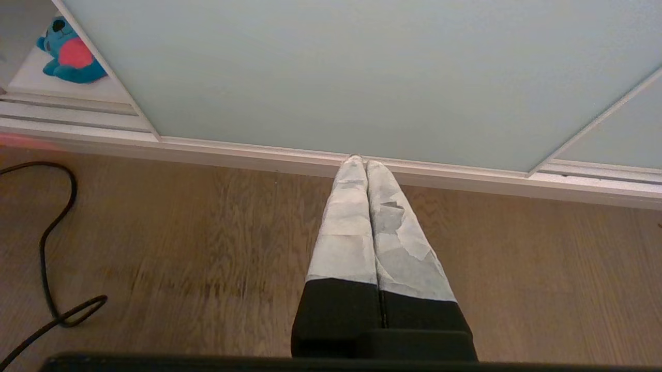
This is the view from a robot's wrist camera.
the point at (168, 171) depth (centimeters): 78
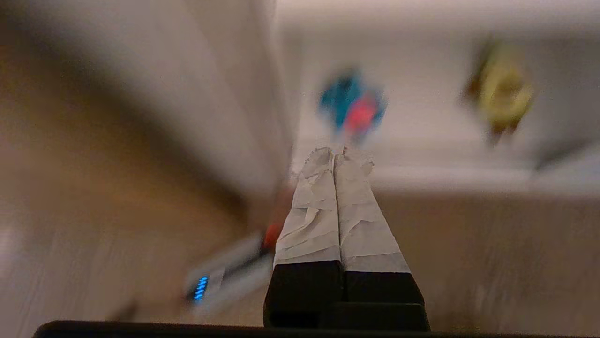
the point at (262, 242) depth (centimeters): 83
